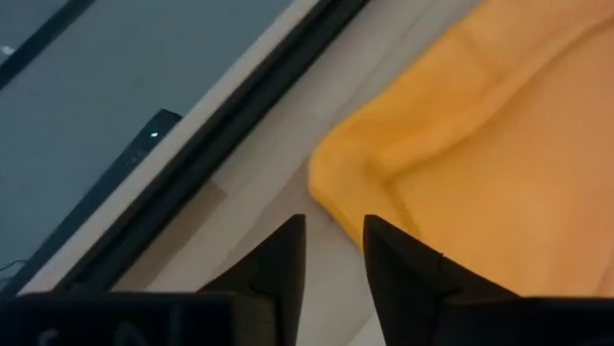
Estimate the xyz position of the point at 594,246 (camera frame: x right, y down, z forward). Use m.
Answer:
(0.181, 0.046, 0.201)

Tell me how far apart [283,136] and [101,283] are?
5.66 inches

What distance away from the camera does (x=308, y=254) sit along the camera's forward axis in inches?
8.03

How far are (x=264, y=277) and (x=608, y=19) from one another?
28.1 centimetres

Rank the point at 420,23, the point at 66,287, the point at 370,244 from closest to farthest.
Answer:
the point at 370,244 → the point at 66,287 → the point at 420,23

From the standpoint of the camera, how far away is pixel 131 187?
20.2cm

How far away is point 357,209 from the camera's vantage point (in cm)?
19.9

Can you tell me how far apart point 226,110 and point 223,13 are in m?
0.078

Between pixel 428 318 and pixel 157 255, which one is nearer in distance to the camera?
pixel 428 318

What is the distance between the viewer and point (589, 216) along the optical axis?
8.03 inches

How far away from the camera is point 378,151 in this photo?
0.663 ft

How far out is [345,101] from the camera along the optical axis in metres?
0.220

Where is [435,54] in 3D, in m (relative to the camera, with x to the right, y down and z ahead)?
(0.085, -0.078, 0.215)

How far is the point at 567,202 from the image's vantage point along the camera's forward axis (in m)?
0.205

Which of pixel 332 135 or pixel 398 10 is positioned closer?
pixel 332 135

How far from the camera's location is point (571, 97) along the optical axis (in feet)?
0.697

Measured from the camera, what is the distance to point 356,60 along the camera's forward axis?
22.5 centimetres

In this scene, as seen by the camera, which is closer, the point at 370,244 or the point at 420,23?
the point at 370,244

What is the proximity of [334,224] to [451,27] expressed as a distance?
0.518ft

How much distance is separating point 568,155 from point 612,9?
0.329ft

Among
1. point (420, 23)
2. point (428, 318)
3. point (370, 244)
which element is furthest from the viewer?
point (420, 23)

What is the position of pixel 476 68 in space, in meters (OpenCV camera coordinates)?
(0.112, -0.069, 0.214)

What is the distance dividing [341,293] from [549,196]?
0.484 feet
